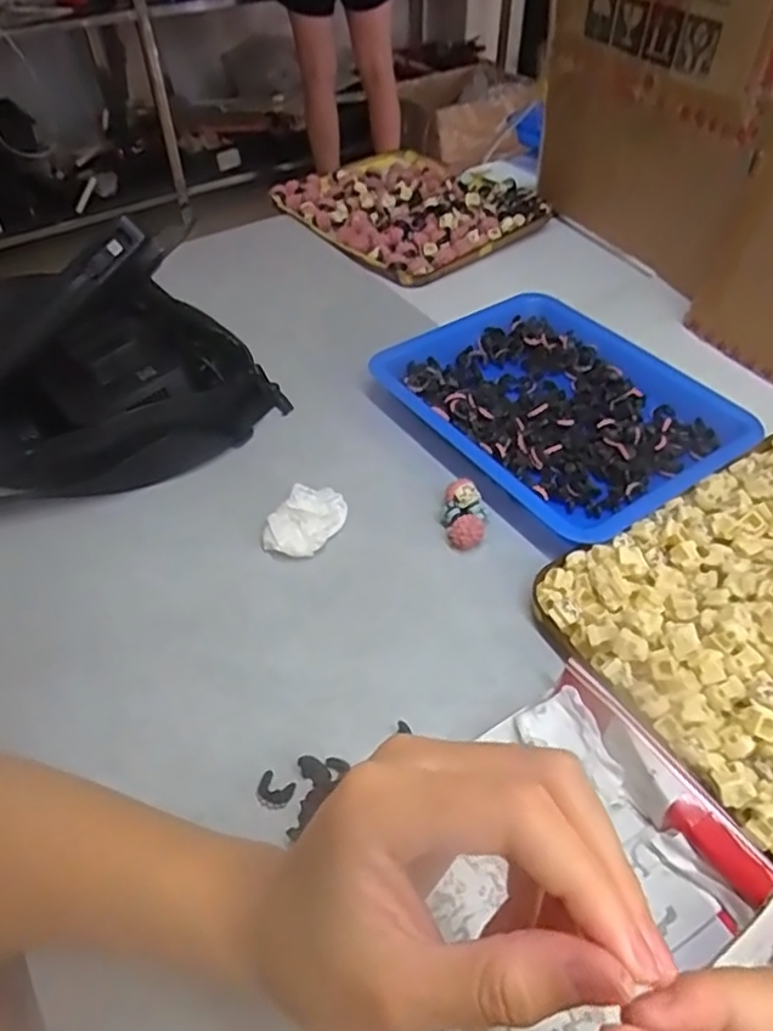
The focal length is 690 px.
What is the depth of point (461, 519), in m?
0.399
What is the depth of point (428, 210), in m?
0.692
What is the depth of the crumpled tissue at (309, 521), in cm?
41.0
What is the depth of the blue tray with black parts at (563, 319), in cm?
46.6
